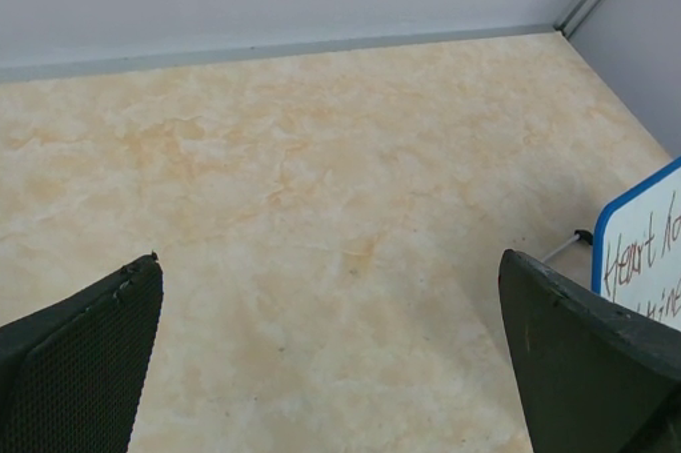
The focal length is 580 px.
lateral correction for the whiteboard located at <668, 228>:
right
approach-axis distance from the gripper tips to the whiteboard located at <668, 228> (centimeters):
19.4
